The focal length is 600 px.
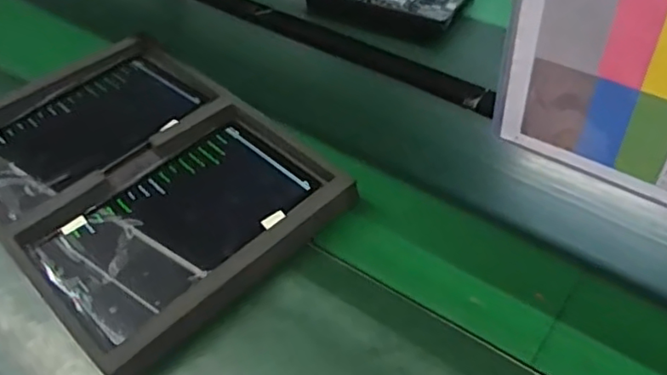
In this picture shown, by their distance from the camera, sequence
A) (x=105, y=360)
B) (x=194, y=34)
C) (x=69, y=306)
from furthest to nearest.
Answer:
(x=194, y=34) → (x=69, y=306) → (x=105, y=360)

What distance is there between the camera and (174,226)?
2.105 feet

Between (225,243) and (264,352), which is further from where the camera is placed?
(225,243)

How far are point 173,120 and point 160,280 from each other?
21.7 cm

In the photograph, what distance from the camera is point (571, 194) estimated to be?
0.651m

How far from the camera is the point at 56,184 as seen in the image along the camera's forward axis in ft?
2.291

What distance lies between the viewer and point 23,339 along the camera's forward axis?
587 millimetres

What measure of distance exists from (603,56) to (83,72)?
0.701 meters

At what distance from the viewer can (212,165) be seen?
0.691 meters

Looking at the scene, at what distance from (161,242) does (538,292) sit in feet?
1.261

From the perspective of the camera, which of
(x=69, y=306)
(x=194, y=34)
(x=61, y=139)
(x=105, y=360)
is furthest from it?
(x=194, y=34)

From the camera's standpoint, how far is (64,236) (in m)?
0.645

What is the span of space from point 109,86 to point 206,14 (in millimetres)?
255

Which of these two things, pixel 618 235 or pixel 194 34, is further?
pixel 194 34

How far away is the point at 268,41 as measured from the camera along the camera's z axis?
966 mm

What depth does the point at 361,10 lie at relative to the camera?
954 mm

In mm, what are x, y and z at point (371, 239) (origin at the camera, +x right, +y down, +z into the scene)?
(40, 54, 625)

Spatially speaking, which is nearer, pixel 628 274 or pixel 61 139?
pixel 628 274

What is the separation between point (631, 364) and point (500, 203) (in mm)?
227

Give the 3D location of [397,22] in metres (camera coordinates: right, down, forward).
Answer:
(0.103, -0.262, 0.944)

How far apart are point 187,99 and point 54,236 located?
0.225 meters

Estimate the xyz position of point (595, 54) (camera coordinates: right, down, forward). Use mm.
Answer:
(139, -70, 306)

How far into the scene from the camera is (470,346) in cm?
54.3
